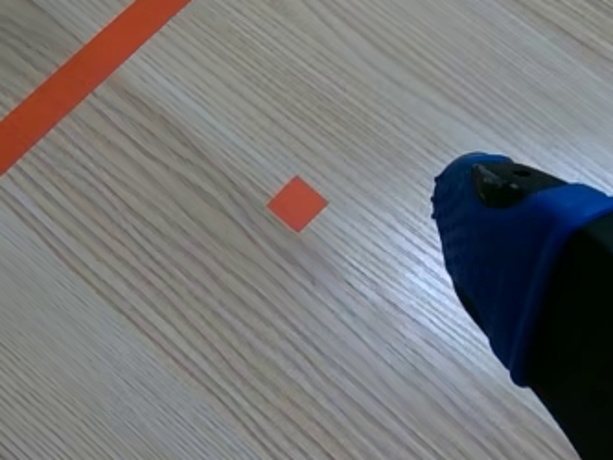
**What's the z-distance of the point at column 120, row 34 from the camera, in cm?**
33.1

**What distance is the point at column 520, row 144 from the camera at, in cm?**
34.1

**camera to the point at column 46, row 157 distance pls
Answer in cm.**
31.0

